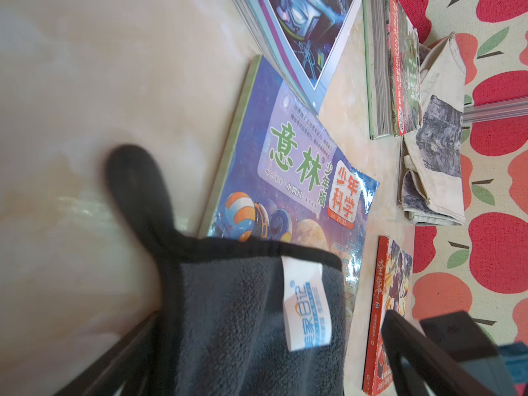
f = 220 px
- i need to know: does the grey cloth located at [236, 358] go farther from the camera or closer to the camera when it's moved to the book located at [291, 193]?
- Farther
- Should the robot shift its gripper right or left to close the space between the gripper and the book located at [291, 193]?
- Right
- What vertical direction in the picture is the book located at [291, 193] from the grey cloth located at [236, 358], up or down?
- Up
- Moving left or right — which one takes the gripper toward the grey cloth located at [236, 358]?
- Left
